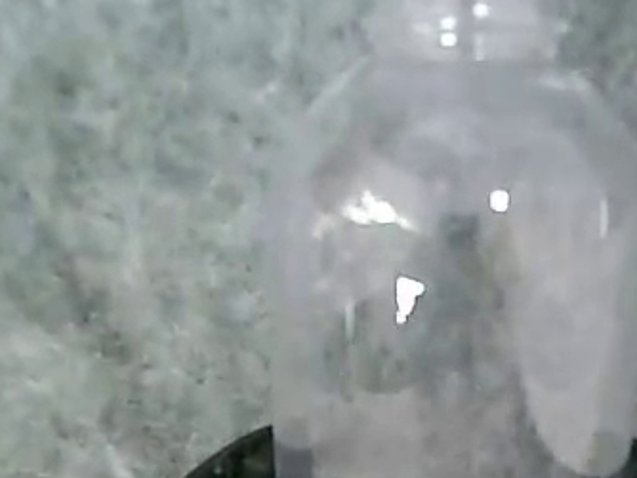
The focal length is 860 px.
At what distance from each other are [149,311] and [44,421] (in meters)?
0.02

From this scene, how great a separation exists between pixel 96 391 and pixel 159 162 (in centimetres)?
3.6

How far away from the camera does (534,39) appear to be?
0.11 meters

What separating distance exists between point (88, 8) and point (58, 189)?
2.4cm

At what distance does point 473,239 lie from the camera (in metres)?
0.11

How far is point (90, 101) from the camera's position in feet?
0.40

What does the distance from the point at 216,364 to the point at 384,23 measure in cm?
5.5

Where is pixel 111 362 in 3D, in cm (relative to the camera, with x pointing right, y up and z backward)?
(-3.0, -1.8, -13.0)

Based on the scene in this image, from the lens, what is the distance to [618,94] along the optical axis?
0.377 ft

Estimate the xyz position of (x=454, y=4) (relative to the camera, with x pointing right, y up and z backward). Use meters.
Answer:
(0.017, 0.028, -0.106)

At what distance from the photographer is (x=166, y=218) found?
0.407 feet

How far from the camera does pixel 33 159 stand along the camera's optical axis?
0.403 ft

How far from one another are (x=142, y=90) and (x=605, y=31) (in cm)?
6.2

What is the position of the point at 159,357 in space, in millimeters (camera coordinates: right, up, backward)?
(-23, -18, -129)

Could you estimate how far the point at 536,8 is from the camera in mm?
109

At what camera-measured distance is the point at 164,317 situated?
128 millimetres

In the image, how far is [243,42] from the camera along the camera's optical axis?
117mm

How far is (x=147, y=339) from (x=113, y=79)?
0.04 metres
